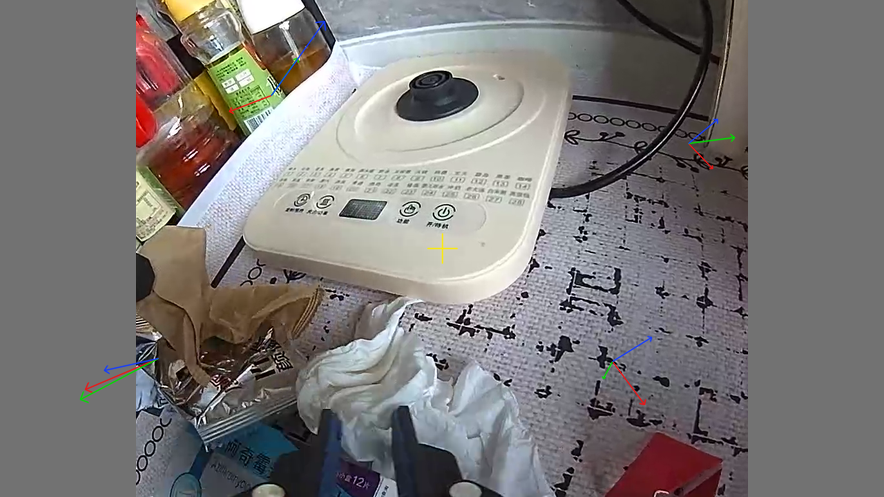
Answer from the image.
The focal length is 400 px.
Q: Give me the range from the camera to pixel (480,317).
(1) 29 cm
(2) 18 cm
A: 2
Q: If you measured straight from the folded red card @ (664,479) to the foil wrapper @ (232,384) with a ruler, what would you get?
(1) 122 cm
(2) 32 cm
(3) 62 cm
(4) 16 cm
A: 4
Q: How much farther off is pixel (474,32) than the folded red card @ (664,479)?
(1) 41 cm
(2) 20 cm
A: 2
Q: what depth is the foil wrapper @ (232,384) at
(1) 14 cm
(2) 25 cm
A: 1
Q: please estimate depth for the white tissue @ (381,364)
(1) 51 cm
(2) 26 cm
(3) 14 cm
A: 3
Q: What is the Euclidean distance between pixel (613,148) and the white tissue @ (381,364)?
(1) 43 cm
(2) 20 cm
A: 2
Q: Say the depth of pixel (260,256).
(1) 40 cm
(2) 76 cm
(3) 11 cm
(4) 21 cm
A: 4
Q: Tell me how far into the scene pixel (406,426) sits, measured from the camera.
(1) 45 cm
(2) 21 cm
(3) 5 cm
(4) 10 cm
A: 4
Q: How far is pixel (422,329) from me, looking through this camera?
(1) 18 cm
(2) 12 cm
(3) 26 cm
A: 1
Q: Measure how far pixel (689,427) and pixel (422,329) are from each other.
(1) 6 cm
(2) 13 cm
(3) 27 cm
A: 2
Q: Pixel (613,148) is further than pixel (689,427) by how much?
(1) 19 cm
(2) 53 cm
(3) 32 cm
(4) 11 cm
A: 4
